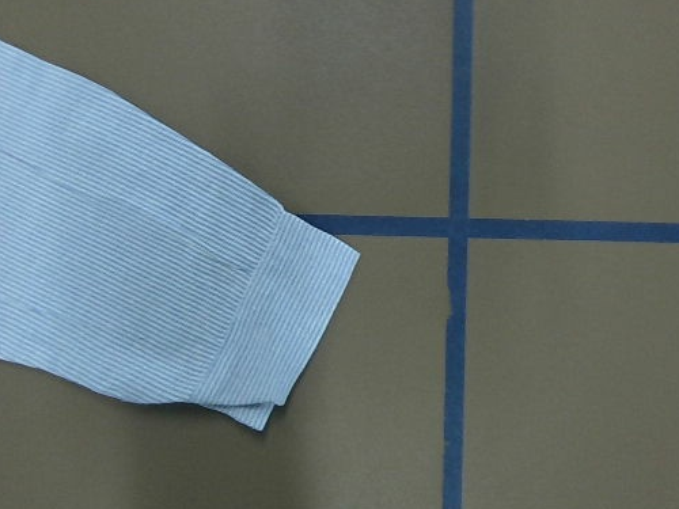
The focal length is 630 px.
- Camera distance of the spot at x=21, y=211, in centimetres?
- 32.2 centimetres.
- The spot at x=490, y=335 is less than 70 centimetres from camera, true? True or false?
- true
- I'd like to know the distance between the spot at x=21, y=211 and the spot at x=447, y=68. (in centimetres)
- I get 22.6 centimetres.
